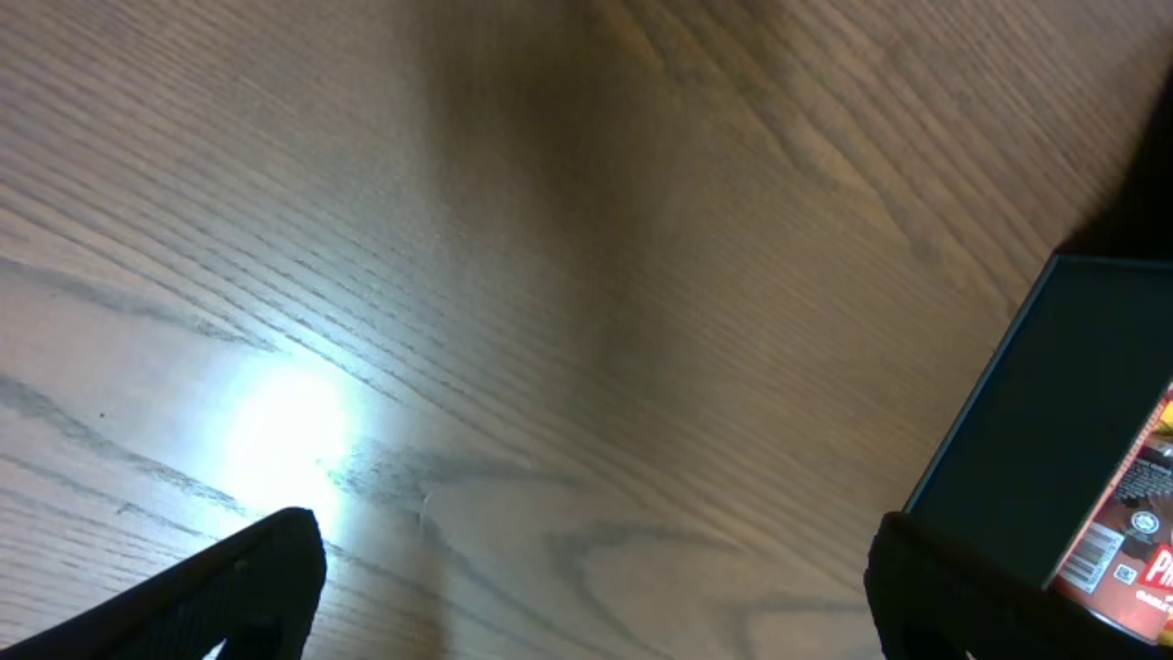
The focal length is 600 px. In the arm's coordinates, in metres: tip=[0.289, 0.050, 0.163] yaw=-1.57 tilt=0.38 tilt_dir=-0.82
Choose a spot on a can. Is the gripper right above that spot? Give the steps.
Can: at (1113, 576)
Going straight down, the gripper lands at: (476, 332)
Gap right in the picture ≈ 0.327 m
Gap up in the picture ≈ -0.138 m
Picture right, in the arm's axes = (cos(yaw), sin(yaw)) = (cos(-1.57), sin(-1.57)) = (0.001, -1.000)
Picture up, in the arm's axes = (-sin(yaw), cos(yaw)) = (1.000, 0.001)
Move = gap right × picture right + gap up × picture up = 0.327 × (0.001, -1.000) + (-0.138) × (1.000, 0.001) = (-0.138, -0.327) m
Goal = tip + move = (0.289, 0.050) + (-0.138, -0.327) = (0.151, -0.277) m
Distance to move = √((-0.138)² + (-0.327)²) = 0.355 m
Lined up (within 0.02 m)? 0.355 ≥ 0.02, so no
